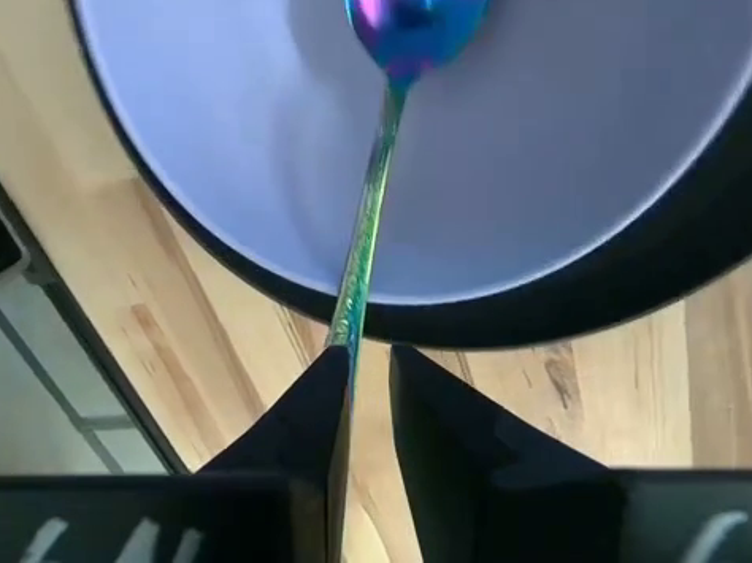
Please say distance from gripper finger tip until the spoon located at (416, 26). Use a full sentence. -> From the end effector fingertips to the spoon located at (416, 26) it is 11 cm.
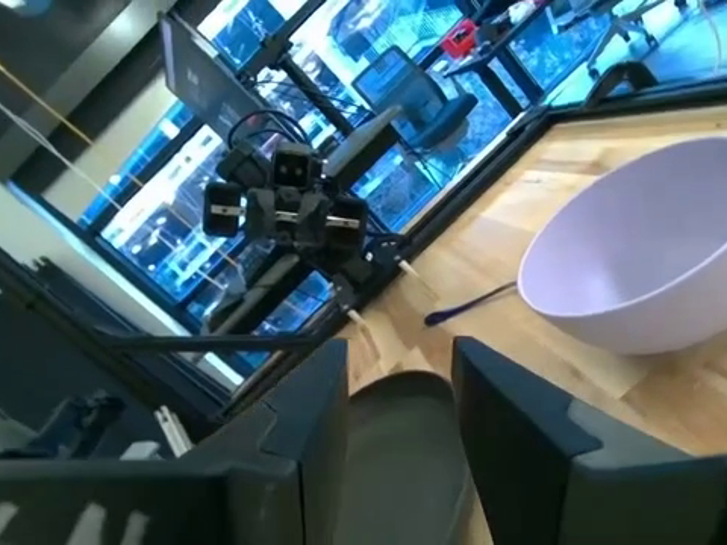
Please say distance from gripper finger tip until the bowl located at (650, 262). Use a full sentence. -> From the end effector fingertips to the bowl located at (650, 262) it is 31 cm.
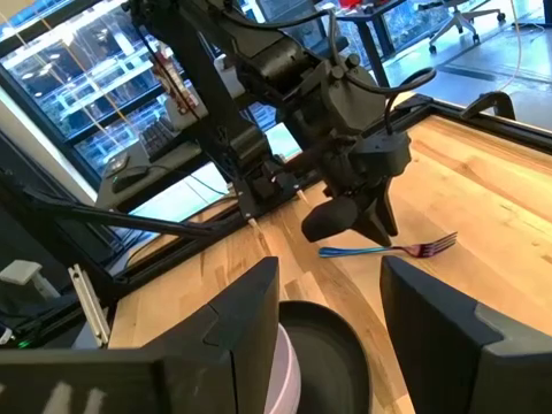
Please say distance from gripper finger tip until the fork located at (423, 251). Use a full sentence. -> From the end effector fingertips to the fork located at (423, 251) it is 39 cm.
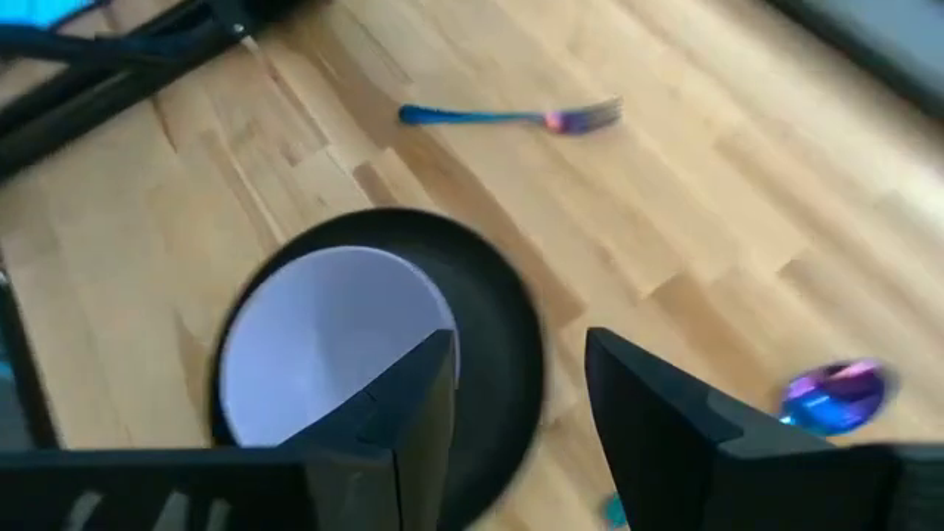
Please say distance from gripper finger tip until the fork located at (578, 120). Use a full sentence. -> From the end effector fingertips to the fork located at (578, 120) it is 36 cm.
